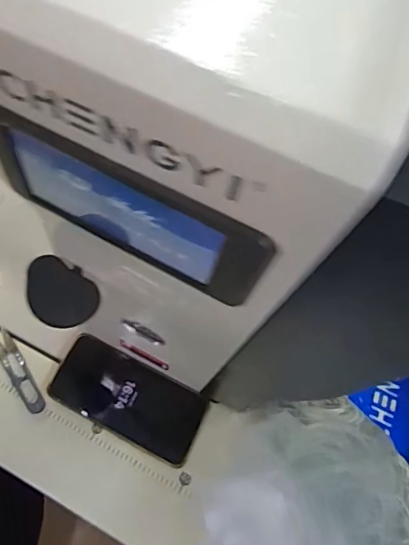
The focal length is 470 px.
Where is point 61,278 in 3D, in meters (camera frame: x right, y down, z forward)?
(-0.104, 0.004, 0.330)

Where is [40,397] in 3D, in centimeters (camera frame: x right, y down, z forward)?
(-17.2, 12.9, 47.9)

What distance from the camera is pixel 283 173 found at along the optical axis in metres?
0.149

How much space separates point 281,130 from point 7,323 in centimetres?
45.9

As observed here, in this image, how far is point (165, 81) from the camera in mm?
142

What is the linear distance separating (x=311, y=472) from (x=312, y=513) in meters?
0.029

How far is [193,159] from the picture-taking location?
16.2 centimetres

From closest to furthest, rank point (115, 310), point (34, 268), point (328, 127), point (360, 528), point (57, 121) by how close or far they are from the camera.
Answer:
point (328, 127) < point (57, 121) < point (34, 268) < point (360, 528) < point (115, 310)

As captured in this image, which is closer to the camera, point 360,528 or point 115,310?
point 360,528

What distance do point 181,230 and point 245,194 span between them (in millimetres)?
50

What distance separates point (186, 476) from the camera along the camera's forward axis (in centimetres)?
47.9

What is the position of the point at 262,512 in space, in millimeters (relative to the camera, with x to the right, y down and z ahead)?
(42, 185, 390)

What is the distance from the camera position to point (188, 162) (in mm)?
166

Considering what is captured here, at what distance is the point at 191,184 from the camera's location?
0.177 metres

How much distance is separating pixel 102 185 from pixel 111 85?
0.223 feet

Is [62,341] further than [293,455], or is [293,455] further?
[62,341]

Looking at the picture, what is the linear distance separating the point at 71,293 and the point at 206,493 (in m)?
0.222

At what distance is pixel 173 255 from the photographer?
0.236m

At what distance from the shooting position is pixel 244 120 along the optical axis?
0.139 meters

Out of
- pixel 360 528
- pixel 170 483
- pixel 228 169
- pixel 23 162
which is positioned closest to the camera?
pixel 228 169

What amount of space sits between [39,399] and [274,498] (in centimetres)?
24.4

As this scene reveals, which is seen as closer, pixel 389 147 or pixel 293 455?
pixel 389 147

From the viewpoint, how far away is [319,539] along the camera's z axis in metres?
0.400
